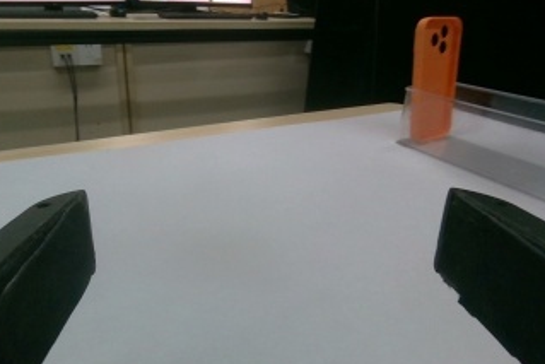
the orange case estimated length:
148 mm
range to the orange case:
453 mm
